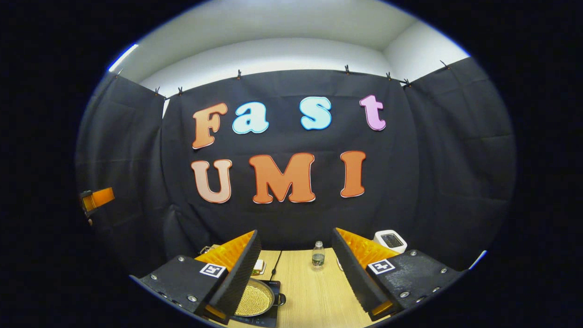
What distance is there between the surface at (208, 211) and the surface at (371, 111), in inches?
Approximately 46.6 in.
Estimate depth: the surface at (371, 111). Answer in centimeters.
71.7 cm or so.
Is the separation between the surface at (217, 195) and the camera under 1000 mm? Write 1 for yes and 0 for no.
1
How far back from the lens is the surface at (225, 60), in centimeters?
That's 87.1 cm.
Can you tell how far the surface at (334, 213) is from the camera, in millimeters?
It's 741 mm away.
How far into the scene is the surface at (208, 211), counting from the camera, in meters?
Approximately 0.786 m.
